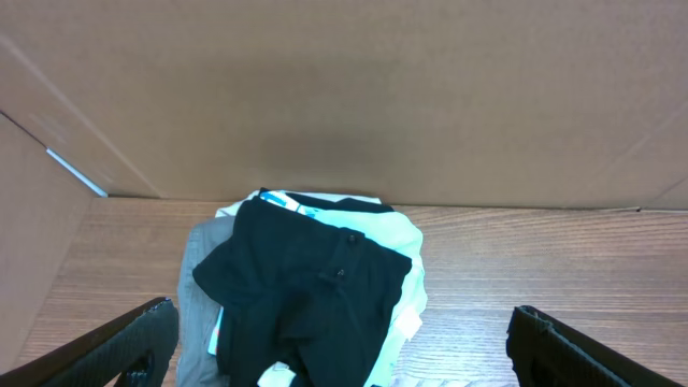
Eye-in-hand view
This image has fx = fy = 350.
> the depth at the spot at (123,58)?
33.2 centimetres
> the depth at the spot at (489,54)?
31.9 centimetres
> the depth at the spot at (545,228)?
55.5 centimetres
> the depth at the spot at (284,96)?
37.0 centimetres
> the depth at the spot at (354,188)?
53.9 centimetres
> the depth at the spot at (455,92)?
36.1 centimetres
